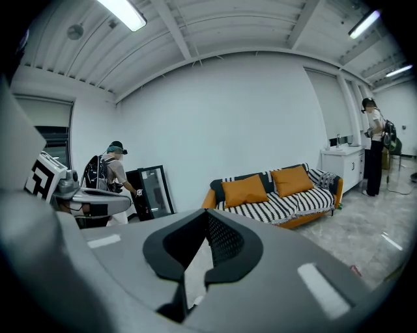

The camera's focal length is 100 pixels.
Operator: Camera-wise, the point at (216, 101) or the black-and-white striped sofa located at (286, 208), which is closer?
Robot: The black-and-white striped sofa located at (286, 208).
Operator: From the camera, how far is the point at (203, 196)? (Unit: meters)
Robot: About 1.55 m.
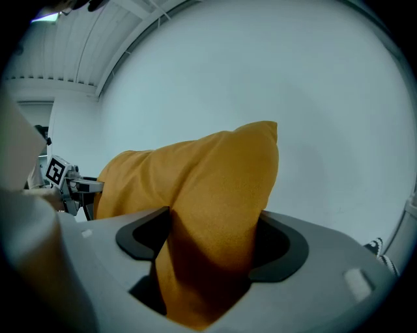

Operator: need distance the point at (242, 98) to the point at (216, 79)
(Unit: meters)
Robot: About 0.14 m.
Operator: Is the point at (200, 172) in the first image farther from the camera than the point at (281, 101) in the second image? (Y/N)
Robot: Y.
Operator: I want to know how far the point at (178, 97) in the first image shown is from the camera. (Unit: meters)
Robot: About 1.45 m.
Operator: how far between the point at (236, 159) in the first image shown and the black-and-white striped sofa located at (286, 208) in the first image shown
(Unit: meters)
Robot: About 0.88 m.
